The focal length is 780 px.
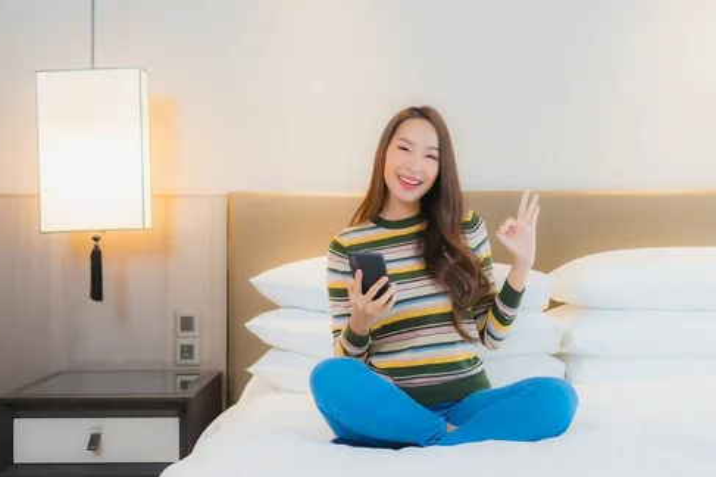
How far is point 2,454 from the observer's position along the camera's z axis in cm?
200

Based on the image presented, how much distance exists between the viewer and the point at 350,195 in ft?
7.68

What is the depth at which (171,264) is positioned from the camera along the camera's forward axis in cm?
240

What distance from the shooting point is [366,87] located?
240 cm

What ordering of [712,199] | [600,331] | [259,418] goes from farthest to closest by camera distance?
[712,199] > [600,331] > [259,418]

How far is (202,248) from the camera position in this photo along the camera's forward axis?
2.40 metres

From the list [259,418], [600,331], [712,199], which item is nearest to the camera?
[259,418]

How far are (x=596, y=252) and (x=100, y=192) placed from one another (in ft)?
4.77

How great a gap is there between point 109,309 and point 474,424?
4.48 feet

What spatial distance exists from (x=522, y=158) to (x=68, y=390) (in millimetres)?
1466

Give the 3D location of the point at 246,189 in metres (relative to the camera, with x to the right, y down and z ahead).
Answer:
(-0.34, -0.15, 2.41)

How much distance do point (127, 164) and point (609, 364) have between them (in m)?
1.42

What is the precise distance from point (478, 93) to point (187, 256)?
1027 millimetres

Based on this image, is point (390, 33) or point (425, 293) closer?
point (425, 293)

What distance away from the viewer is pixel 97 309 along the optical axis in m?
2.40

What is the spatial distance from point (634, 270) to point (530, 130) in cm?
60

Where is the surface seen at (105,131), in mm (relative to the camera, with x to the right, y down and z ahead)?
(-713, -301, 2207)

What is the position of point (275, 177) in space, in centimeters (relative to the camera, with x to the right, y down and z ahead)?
(-25, -19, 241)

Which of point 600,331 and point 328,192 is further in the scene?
point 328,192

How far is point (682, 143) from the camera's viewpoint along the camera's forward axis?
2389mm

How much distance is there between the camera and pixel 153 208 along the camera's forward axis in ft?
7.89

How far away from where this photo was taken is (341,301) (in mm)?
1722
